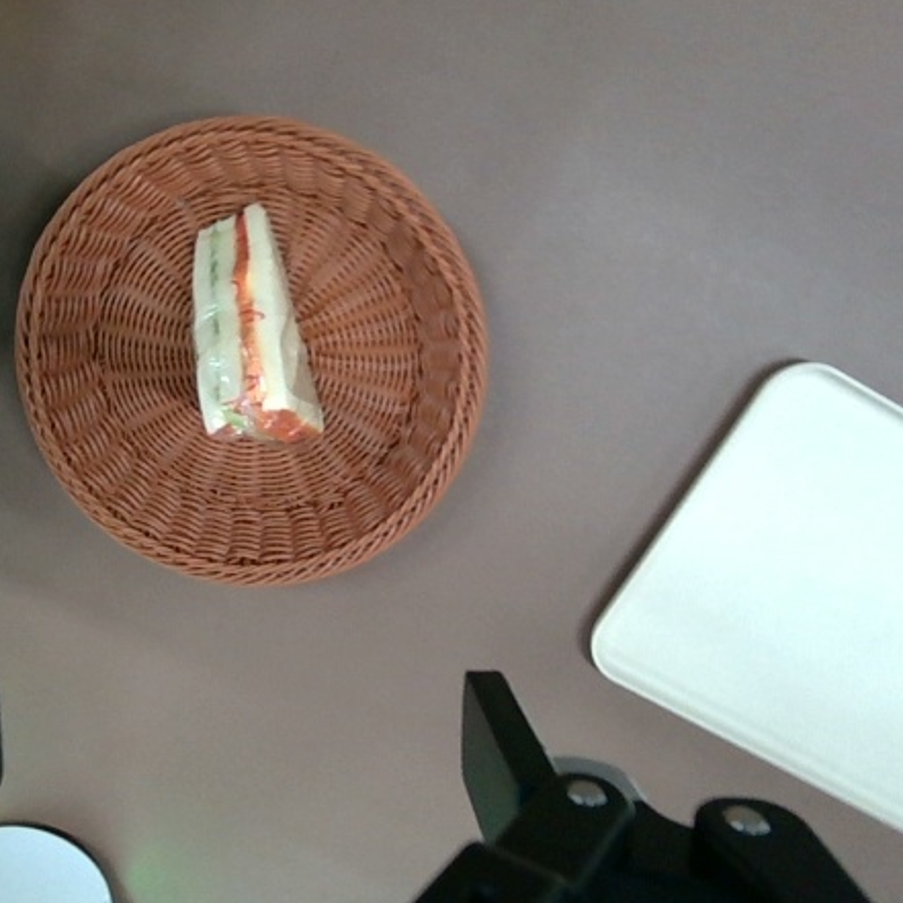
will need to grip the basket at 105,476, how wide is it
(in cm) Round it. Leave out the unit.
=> 29
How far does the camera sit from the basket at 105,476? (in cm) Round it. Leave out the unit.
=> 53
